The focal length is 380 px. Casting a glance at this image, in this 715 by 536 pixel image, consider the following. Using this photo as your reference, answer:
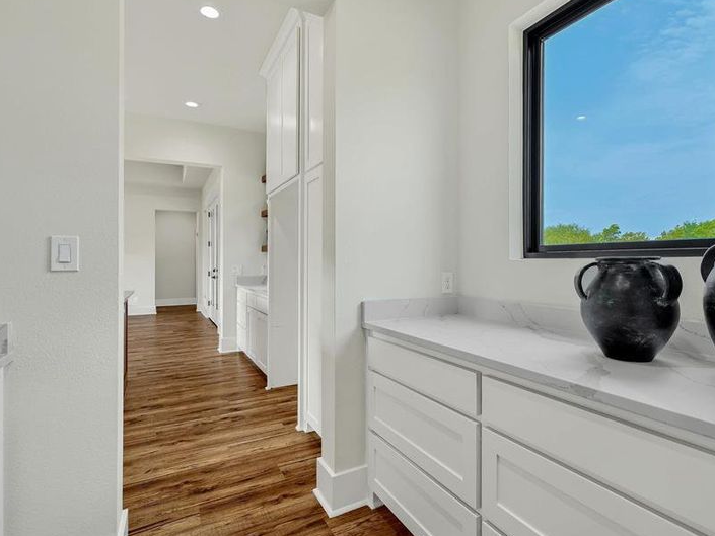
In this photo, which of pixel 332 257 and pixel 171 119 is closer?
pixel 332 257

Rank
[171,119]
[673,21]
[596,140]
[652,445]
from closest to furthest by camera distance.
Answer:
[652,445] → [673,21] → [596,140] → [171,119]

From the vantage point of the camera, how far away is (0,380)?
4.19 ft

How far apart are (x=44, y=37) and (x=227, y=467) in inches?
81.8

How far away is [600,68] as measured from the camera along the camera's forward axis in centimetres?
152

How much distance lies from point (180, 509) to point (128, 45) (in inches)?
129

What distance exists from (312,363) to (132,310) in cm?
680

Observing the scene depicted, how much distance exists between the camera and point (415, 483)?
1470 mm

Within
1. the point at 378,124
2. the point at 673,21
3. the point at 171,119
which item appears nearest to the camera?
the point at 673,21

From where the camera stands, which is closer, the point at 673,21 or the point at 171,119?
the point at 673,21

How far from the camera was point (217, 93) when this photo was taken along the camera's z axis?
155 inches

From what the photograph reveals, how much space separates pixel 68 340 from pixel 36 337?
9 centimetres

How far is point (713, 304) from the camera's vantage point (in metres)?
0.85

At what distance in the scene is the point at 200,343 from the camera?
17.4ft

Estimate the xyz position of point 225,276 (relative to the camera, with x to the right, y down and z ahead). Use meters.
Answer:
(-1.64, 0.09, 4.93)

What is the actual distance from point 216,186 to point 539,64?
190 inches

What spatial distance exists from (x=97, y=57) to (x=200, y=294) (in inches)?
313

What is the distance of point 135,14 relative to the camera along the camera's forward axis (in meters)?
2.66

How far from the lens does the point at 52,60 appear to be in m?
1.35

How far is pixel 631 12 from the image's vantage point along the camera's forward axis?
1.40 m

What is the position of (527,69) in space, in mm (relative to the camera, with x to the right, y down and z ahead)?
(821, -956, 1779)

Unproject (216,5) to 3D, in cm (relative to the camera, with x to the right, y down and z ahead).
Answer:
(-92, -173, 255)
